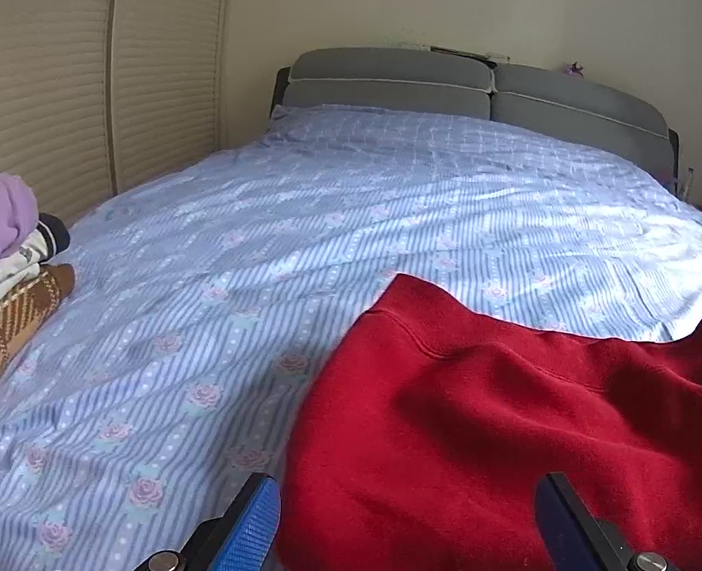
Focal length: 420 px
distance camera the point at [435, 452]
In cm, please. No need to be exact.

19 cm

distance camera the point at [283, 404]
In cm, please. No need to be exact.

26 cm

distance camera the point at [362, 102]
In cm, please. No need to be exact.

169 cm

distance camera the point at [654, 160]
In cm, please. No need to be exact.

151 cm

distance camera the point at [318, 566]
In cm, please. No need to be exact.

14 cm

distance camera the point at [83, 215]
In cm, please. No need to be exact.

130 cm

